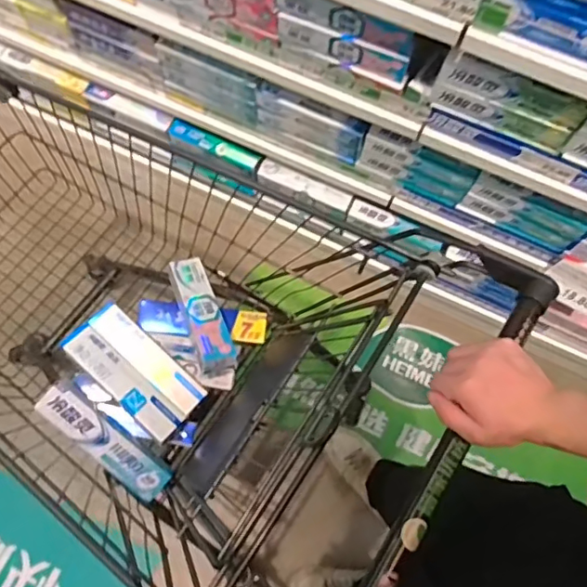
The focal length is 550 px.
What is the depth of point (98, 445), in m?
0.876
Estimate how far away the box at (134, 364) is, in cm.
93.0
